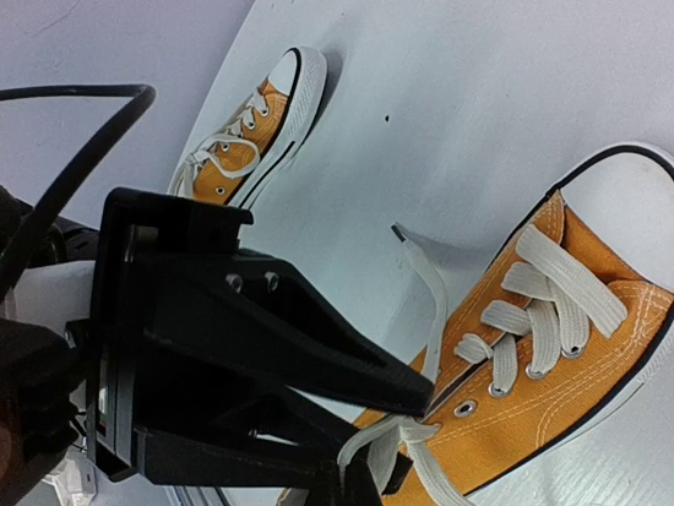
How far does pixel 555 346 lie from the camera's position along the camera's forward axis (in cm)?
13.9

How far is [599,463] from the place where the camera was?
149 millimetres

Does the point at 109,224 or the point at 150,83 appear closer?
the point at 109,224

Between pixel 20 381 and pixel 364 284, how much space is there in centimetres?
23.3

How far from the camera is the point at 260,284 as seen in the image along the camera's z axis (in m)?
0.14

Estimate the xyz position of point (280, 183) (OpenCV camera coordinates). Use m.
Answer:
(-0.054, -0.066, 0.393)

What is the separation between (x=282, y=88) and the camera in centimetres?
34.9

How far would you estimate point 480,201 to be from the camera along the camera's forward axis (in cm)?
23.1

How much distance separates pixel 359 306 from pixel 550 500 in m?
0.17

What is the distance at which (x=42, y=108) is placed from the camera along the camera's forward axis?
50.8 centimetres

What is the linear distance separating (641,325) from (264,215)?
0.34 metres

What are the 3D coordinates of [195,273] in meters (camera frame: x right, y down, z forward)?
(-0.039, 0.006, 0.112)

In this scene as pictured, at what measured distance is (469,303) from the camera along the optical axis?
17.7 cm

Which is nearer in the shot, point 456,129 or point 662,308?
point 662,308

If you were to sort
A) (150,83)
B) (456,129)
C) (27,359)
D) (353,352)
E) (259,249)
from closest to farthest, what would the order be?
(27,359) → (353,352) → (456,129) → (259,249) → (150,83)

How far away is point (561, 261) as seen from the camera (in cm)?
13.5

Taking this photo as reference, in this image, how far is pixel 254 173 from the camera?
15.28 inches

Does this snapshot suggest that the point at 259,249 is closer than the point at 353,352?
No

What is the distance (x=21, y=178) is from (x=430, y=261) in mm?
631

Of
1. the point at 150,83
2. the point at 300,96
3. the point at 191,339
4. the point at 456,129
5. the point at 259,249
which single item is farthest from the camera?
the point at 150,83

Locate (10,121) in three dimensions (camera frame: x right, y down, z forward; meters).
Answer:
(-0.493, -0.200, 0.486)

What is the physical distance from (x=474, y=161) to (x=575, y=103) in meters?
0.07

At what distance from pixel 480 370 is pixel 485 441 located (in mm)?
36
